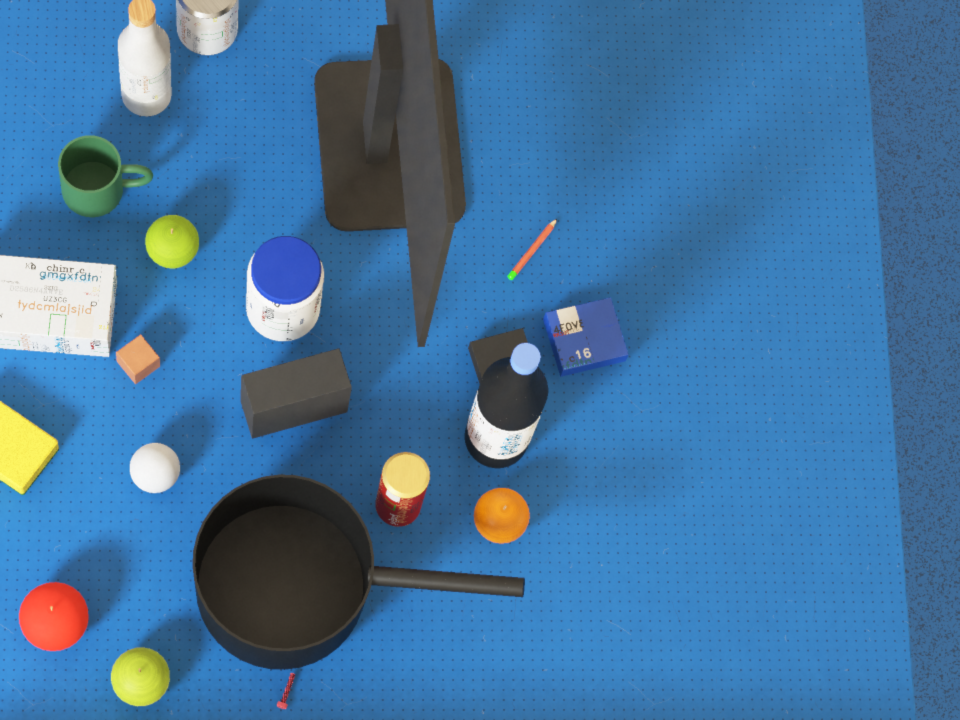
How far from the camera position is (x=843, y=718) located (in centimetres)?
298.8

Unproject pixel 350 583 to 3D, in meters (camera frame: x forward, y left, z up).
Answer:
(2.976, 0.148, -0.256)

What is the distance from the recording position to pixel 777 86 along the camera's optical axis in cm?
323.3

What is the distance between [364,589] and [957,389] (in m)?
1.25

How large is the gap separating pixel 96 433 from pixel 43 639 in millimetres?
265

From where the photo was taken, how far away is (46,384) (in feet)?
9.91

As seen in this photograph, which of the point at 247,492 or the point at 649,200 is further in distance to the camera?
the point at 649,200

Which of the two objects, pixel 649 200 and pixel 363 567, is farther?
pixel 649 200

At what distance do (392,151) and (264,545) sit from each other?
512mm

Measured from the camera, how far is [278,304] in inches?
116.18

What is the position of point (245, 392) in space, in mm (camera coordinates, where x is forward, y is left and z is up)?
(2951, 266, -37)

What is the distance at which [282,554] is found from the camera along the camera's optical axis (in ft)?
9.77

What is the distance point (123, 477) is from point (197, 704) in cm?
27.8

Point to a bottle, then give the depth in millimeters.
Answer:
(507, 408), 2850 millimeters

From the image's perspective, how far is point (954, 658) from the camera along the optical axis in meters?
3.72

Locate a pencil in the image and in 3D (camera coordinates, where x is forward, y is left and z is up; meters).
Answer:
(531, 250), at (3.124, -0.062, 0.132)

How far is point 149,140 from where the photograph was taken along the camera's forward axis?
10.261ft

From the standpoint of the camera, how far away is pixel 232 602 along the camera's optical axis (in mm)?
2956
